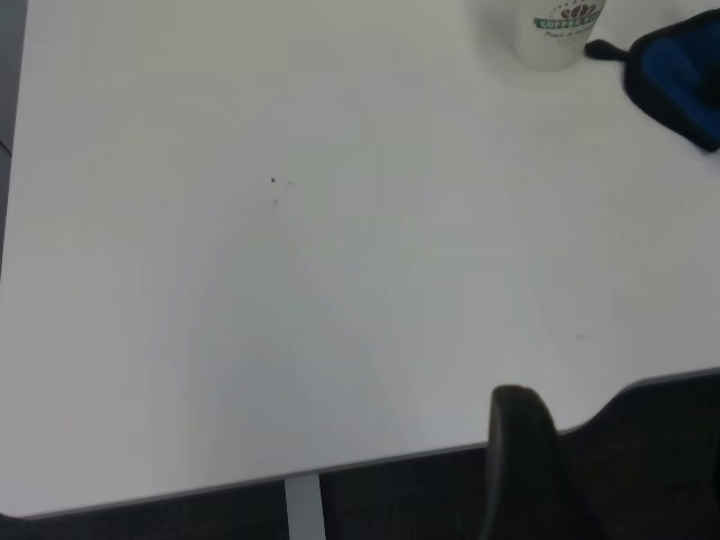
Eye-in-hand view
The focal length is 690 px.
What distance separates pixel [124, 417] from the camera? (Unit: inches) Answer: 19.5
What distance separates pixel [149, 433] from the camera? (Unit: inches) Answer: 19.3
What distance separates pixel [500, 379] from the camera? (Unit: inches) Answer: 19.3
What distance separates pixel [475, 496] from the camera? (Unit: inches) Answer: 52.1
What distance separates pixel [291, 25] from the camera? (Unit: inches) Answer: 25.3
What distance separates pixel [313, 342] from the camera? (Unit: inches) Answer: 20.1
